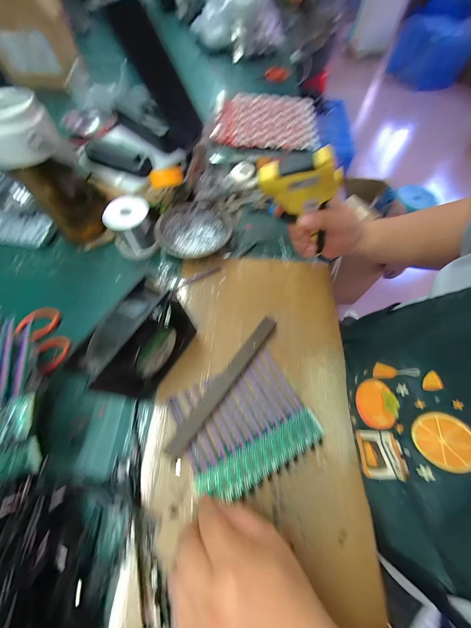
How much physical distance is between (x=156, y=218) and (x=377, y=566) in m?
0.540

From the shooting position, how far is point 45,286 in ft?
1.205

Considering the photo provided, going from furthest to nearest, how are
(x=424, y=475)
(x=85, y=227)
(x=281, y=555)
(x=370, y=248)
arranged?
1. (x=85, y=227)
2. (x=370, y=248)
3. (x=424, y=475)
4. (x=281, y=555)

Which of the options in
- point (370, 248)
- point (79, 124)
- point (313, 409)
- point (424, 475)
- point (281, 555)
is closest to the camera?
point (281, 555)

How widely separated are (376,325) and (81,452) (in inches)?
16.64

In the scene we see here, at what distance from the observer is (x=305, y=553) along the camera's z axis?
0.228 meters

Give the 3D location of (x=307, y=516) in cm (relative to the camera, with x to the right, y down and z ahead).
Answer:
(7.9, 22.0, 24.4)

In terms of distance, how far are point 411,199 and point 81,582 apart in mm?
1968

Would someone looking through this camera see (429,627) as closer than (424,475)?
No

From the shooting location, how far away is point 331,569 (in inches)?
8.79

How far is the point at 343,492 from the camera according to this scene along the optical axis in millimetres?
255

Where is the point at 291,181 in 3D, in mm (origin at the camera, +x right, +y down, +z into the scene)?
(63, -149, 252)

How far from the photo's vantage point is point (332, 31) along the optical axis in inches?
58.16

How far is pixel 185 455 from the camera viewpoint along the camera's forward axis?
0.870 ft

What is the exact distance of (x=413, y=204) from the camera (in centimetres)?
140.7

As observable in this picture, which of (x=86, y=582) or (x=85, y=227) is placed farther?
(x=85, y=227)

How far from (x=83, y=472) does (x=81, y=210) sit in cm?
39.3

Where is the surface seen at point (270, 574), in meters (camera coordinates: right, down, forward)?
(0.026, 0.193, 0.166)

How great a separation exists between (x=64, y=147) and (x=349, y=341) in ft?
1.676

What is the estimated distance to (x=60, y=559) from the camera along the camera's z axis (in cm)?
20.8

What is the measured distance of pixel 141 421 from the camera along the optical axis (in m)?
0.286

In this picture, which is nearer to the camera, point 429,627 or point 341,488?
point 341,488

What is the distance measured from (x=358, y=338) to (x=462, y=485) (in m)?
0.189
